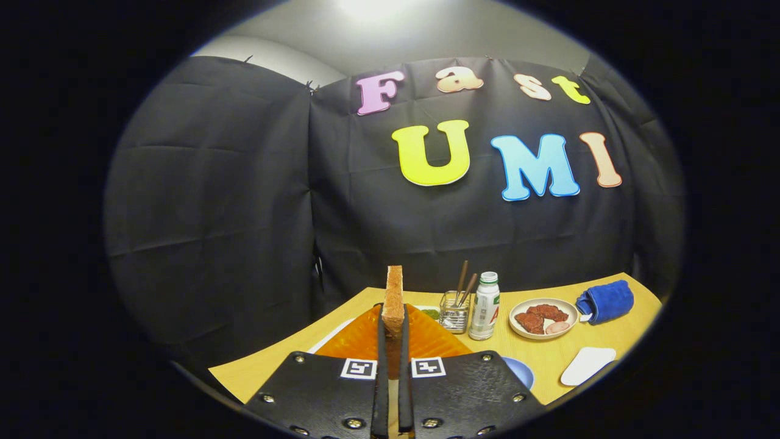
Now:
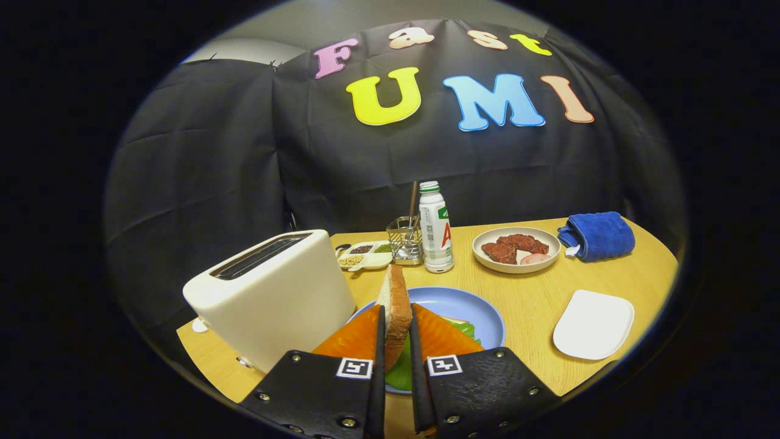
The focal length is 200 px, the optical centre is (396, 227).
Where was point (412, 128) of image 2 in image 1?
[458, 192]
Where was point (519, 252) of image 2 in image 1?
[545, 321]
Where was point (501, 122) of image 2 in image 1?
[541, 192]
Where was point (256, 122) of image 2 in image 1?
[291, 156]
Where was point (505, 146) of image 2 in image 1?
[541, 216]
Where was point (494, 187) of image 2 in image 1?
[526, 256]
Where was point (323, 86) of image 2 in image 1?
[367, 126]
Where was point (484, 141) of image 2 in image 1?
[523, 211]
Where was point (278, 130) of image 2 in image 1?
[314, 168]
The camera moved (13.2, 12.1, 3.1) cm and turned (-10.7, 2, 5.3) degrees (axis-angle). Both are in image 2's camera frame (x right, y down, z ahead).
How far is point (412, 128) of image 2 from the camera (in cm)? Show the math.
Same point in image 1: (458, 192)
Lens distortion: too large to triangulate
Depth by eye ~ 66.0 cm
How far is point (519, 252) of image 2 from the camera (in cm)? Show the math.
Same point in image 1: (545, 321)
Lens distortion: too large to triangulate
Depth by eye ~ 39.8 cm
